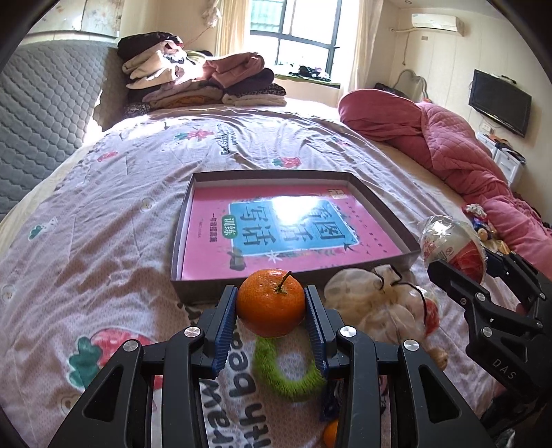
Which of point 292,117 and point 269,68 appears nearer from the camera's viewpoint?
point 292,117

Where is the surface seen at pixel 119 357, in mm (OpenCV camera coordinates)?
(-54, 43, 52)

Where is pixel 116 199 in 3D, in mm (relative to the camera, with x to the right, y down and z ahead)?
(-276, -65, 297)

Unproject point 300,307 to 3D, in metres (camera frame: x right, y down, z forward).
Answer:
(0.014, 0.036, 0.103)

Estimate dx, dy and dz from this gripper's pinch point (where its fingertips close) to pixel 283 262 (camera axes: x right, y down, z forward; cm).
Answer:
(1.2, -0.5, 11.2)

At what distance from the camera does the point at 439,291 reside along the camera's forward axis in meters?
0.220

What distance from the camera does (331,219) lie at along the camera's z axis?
0.317m

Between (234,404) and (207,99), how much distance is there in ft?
4.344

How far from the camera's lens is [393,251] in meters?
0.269

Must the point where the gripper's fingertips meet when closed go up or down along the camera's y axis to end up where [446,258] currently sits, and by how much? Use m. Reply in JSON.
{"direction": "up", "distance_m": 0.019}

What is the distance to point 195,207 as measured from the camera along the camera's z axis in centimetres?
30.8

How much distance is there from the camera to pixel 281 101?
1.095m

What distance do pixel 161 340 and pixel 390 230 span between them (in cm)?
33.3

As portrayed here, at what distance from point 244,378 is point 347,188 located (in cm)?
37.0

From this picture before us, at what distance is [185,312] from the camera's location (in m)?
0.184

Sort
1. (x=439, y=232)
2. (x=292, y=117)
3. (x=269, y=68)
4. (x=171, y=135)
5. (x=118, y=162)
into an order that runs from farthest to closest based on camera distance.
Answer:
(x=269, y=68), (x=292, y=117), (x=171, y=135), (x=118, y=162), (x=439, y=232)

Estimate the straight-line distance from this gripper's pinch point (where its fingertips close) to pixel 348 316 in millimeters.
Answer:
64

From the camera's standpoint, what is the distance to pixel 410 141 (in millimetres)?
673

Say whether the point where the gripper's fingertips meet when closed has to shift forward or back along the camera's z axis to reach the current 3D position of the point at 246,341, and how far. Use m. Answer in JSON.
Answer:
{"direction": "forward", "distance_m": 0.038}

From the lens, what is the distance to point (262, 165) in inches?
17.41

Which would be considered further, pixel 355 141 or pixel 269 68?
pixel 269 68

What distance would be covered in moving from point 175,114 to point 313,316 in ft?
2.999

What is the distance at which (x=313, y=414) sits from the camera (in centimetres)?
12.6

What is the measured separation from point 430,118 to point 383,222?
80.0 centimetres

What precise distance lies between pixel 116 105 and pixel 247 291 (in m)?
1.301

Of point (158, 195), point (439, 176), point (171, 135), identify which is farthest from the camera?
point (439, 176)

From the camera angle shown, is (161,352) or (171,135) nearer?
(161,352)
